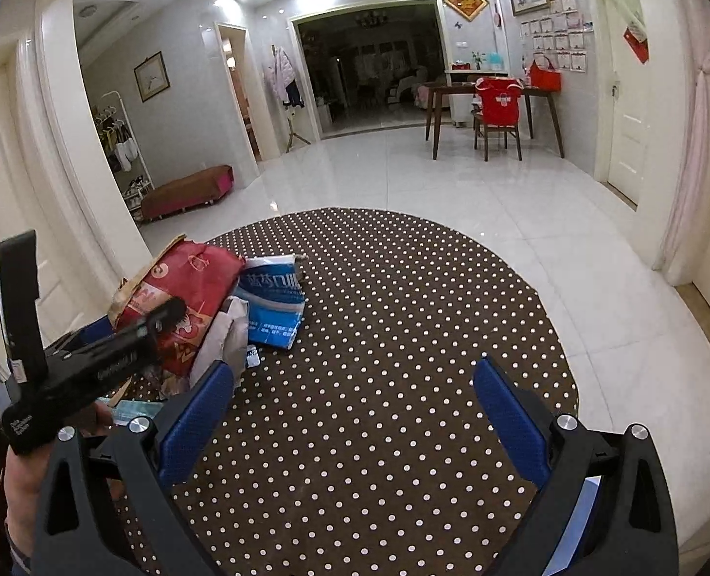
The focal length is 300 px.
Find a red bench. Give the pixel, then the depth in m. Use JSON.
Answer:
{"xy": [186, 191], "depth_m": 2.934}

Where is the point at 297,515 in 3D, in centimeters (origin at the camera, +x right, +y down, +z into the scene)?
(-3.5, 14.3, 14.6)

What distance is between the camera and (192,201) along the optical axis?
3007 millimetres

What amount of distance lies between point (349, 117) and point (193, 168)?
2.992m

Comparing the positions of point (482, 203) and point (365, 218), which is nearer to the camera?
point (365, 218)

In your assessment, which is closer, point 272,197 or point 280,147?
point 272,197

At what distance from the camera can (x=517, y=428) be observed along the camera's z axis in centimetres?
7.3

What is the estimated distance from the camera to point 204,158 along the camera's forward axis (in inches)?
119.11

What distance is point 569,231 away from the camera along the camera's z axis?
1.485 metres

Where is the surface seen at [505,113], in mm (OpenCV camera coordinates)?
(1405, -1608, 2183)

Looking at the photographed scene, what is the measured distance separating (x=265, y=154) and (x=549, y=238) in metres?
3.987

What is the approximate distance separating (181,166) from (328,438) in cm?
392.5

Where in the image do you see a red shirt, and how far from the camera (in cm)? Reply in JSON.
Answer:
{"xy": [495, 101], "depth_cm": 212.5}

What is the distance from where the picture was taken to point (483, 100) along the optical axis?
2.163 metres

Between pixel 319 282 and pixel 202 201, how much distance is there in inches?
130.37

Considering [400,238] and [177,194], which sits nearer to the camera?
[400,238]

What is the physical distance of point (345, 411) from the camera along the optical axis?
0.664 ft

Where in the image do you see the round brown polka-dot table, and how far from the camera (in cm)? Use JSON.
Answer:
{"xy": [400, 341], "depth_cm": 24.4}

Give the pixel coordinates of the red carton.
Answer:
(186, 293)

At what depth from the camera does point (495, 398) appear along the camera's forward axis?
0.091m

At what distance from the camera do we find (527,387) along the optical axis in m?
0.186
